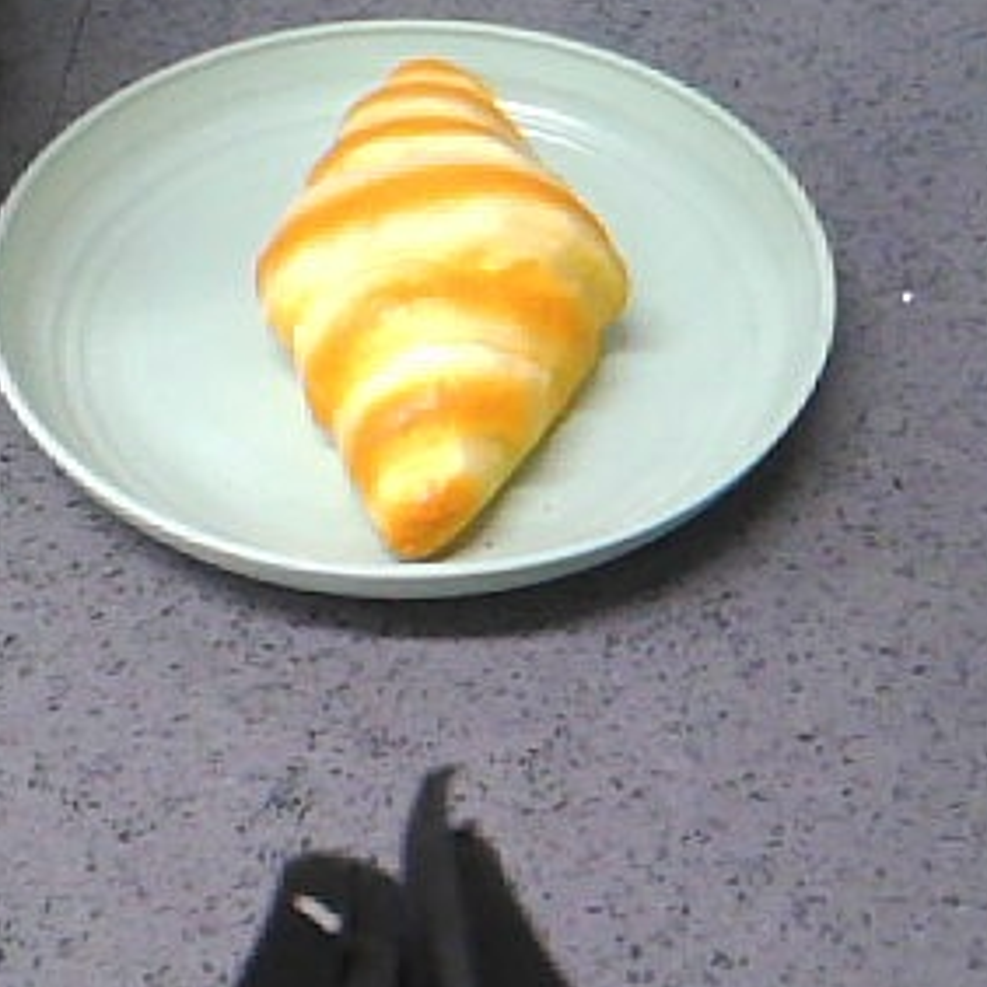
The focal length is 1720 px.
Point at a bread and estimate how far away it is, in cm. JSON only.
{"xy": [446, 288], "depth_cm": 36.7}
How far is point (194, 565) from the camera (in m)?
0.374
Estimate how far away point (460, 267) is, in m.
0.369
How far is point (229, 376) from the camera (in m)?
0.408
